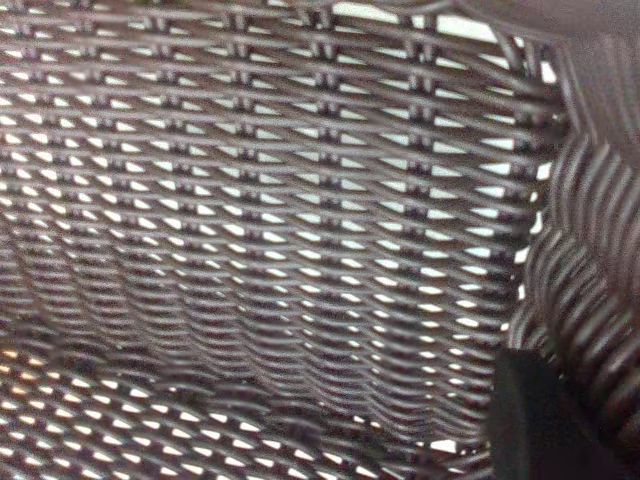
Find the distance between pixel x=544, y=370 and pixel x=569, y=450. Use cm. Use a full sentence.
The straight-line distance between pixel x=544, y=370 and pixel x=569, y=450 is 2.6 cm.
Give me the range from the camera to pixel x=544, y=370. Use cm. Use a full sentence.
In this image, the depth of pixel x=544, y=370 is roughly 11.4 cm.
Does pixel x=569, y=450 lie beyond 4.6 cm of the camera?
Yes.
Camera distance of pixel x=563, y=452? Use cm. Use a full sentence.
Looking through the camera, pixel x=563, y=452 is about 8.9 cm away.
